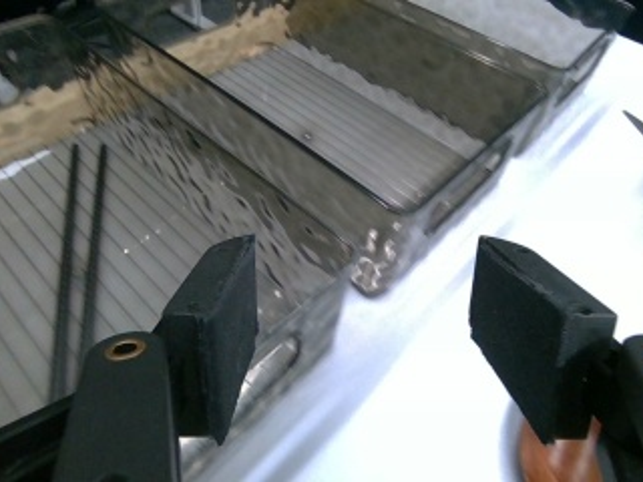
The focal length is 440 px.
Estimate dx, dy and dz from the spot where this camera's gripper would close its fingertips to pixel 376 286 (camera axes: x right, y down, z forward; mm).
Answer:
(19, 17, 128)

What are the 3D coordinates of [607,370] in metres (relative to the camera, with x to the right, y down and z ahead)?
(0.045, 0.020, 0.067)

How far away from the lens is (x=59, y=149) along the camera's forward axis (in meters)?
0.303

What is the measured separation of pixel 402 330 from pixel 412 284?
32 mm

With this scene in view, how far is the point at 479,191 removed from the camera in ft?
0.925

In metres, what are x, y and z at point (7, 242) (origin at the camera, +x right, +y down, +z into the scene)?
(-0.183, 0.001, 0.255)

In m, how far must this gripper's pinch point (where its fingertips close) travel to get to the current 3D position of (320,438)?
0.125

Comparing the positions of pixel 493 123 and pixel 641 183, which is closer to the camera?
pixel 493 123

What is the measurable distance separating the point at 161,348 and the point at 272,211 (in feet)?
0.474

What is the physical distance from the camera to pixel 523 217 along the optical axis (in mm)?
300

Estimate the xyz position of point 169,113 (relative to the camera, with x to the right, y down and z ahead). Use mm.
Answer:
(-79, -67, 228)

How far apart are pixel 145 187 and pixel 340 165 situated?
13.4 centimetres

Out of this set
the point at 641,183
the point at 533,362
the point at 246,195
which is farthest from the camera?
the point at 641,183

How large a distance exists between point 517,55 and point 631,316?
18.1 cm

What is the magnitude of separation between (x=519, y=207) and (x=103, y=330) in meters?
0.274

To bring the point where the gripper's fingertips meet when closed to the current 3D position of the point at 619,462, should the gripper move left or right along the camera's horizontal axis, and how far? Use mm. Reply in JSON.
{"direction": "right", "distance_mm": 32}

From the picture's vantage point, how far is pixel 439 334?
0.793ft

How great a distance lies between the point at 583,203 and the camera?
12.36 inches

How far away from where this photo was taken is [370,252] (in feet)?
0.728

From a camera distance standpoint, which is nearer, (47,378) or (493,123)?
(47,378)

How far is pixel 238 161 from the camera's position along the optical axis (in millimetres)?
206

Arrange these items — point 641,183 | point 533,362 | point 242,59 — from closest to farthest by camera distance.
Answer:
1. point 533,362
2. point 641,183
3. point 242,59

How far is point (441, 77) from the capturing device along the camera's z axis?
30.9 cm

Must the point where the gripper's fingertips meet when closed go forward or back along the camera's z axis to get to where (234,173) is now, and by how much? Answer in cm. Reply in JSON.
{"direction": "forward", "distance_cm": 10.2}

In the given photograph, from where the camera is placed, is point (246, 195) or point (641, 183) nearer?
point (246, 195)

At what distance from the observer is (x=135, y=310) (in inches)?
9.25

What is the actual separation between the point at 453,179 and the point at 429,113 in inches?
5.85
